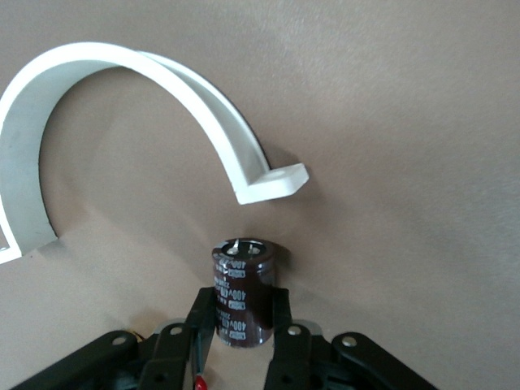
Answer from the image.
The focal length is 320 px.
Looking from the dark brown capacitor in the image, is the curved white clamp up or down?

up

I'm curious, is the dark brown capacitor wider than 13 millimetres?

Yes.

